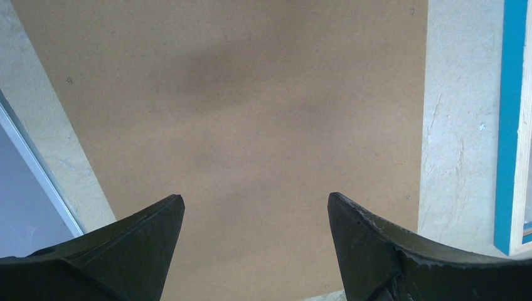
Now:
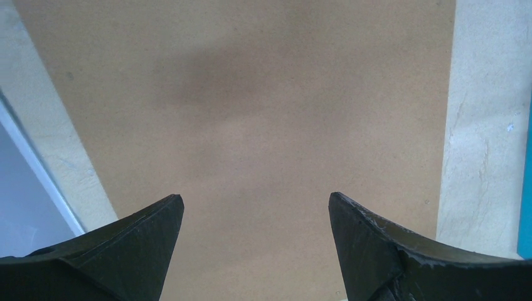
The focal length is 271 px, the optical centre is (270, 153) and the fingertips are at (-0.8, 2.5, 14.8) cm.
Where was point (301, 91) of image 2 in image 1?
[287, 94]
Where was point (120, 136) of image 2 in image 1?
[117, 137]
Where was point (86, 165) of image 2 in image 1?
[84, 165]
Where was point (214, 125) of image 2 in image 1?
[206, 126]
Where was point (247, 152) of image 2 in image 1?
[238, 151]
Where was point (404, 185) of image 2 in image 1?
[386, 181]
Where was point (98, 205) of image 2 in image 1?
[95, 203]
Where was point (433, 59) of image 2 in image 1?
[409, 64]
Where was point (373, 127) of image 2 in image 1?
[356, 127]
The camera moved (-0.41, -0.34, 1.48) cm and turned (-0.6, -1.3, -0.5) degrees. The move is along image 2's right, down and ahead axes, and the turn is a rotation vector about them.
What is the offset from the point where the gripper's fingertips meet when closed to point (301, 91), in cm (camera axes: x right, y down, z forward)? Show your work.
In image 1: (287, 94)
Lens distortion: small
With the camera's turn undone = (287, 94) rotated by (0.6, 1.3, 0.5) degrees = (294, 91)
Disparity in x = 294 - 301 = -7 px, too small to triangulate
Estimated depth ≈ 21.8 cm
Right of the camera = (x - centre x) × depth / focal length = (301 - 270) × 21.8 / 271 = 2.5 cm
Down from the camera = (y - centre y) × depth / focal length = (91 - 153) × 21.8 / 271 = -5.0 cm
From the fingertips = (right, down, depth) - fingertips = (2.5, -5.0, 21.8) - (-0.8, 2.5, 14.8) = (3.3, -7.5, 7.0) cm
Between the fingers? no
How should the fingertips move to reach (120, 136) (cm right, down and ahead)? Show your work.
In image 1: (117, 137)
Lens distortion: small
With the camera's turn undone = (117, 137) rotated by (0.6, 1.3, 0.5) degrees = (125, 133)
Disparity in x = 125 - 120 = 5 px, too small to triangulate
Estimated depth ≈ 21.7 cm
Right of the camera = (x - centre x) × depth / focal length = (120 - 270) × 21.7 / 271 = -12.0 cm
Down from the camera = (y - centre y) × depth / focal length = (136 - 153) × 21.7 / 271 = -1.4 cm
From the fingertips = (right, down, depth) - fingertips = (-12.0, -1.4, 21.7) - (-0.8, 2.5, 14.8) = (-11.2, -3.9, 6.9) cm
Between the fingers? no
